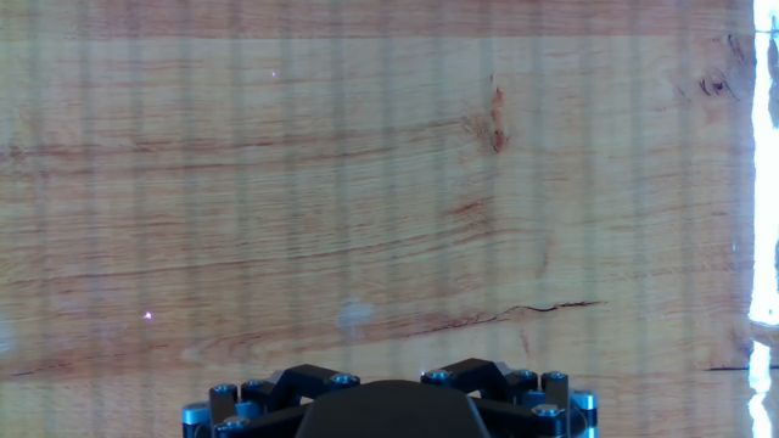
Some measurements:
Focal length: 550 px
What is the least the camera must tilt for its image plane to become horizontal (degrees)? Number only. 1
